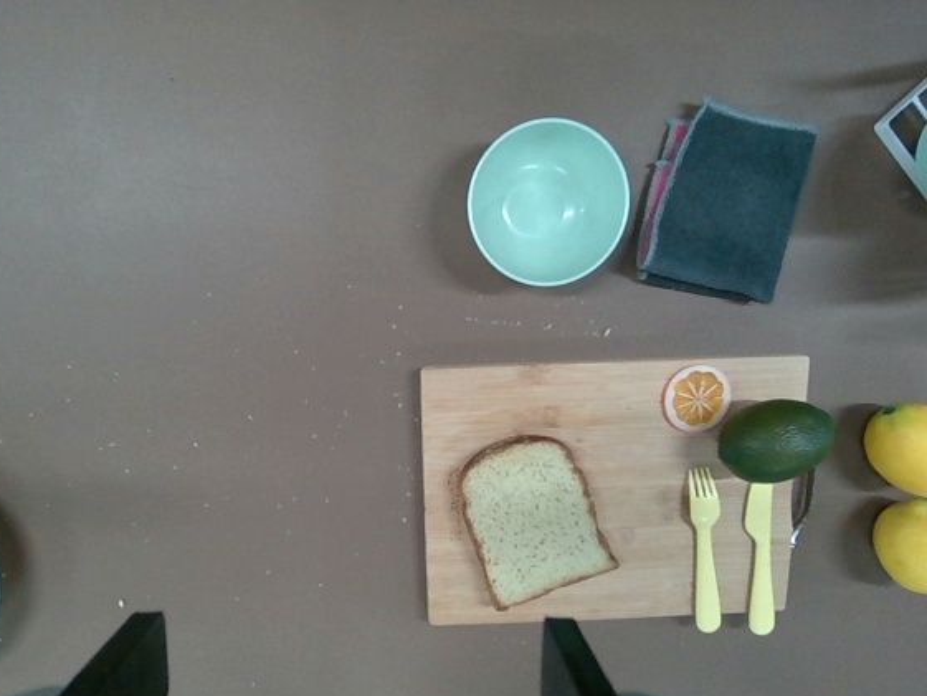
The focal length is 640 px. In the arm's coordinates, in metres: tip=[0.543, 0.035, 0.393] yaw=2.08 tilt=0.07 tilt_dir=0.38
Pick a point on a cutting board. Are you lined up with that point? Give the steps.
Cutting board: pixel (602, 409)
Going straight down, the gripper lands at: (389, 386)
Gap right in the picture ≈ 0.180 m
Gap up in the picture ≈ -0.019 m
Picture right, in the arm's axes = (cos(yaw), sin(yaw)) = (cos(2.08), sin(2.08)) = (-0.487, 0.873)
Picture up, in the arm's axes = (-sin(yaw), cos(yaw)) = (-0.873, -0.487)
Move = gap right × picture right + gap up × picture up = 0.180 × (-0.487, 0.873) + (-0.019) × (-0.873, -0.487) = (-0.071, 0.166) m
Target = tip + move = (0.543, 0.035) + (-0.071, 0.166) = (0.472, 0.201) m
Distance to move = √((-0.071)² + 0.166²) = 0.181 m
Lined up (within 0.02 m)? 0.181 ≥ 0.02, so no
